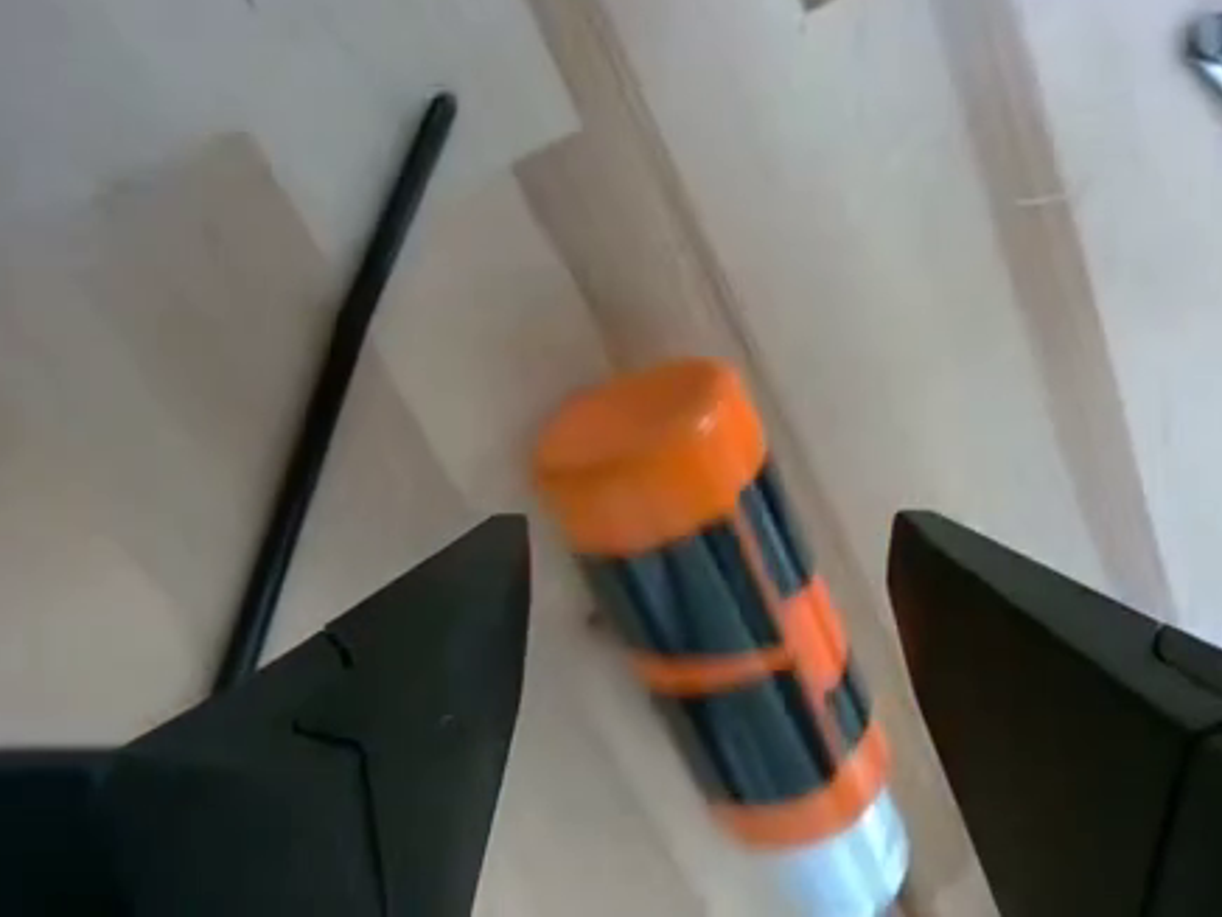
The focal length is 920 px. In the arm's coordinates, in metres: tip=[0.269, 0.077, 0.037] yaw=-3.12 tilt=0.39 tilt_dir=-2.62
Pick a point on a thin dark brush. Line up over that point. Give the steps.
Thin dark brush: pixel (329, 396)
Spot straight below the gripper: (668, 512)
Error right in the image: about -0.045 m
Error up in the image: about 0.016 m
Image right, in the arm's axes = (cos(yaw), sin(yaw)) = (cos(-3.12), sin(-3.12)) = (-1.000, -0.022)
Image up, in the arm's axes = (-sin(yaw), cos(yaw)) = (0.022, -1.000)
Move = error right * image right + error up * image up = -0.045 * (-1.000, -0.022) + 0.016 * (0.022, -1.000) = (0.045, -0.015) m
Target = tip + move = (0.269, 0.077) + (0.045, -0.015) = (0.314, 0.062) m
Distance to move = sqrt(0.045^2 + (-0.015)^2) = 0.047 m
Lined up before the move (within 0.02 m)? 0.047 >= 0.02, so no
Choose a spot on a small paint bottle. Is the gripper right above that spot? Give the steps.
Small paint bottle: pixel (721, 621)
Spot straight below the gripper: (668, 512)
Error right in the image: about 0.008 m
Error up in the image: about -0.016 m
Image right, in the arm's axes = (cos(yaw), sin(yaw)) = (cos(-3.12), sin(-3.12)) = (-1.000, -0.022)
Image up, in the arm's axes = (-sin(yaw), cos(yaw)) = (0.022, -1.000)
Move = error right * image right + error up * image up = 0.008 * (-1.000, -0.022) + (-0.016) * (0.022, -1.000) = (-0.008, 0.016) m
Target = tip + move = (0.269, 0.077) + (-0.008, 0.016) = (0.261, 0.093) m
Distance to move = sqrt((-0.008)^2 + 0.016^2) = 0.018 m
Lined up (within 0.02 m)? 0.018 < 0.02, so yes
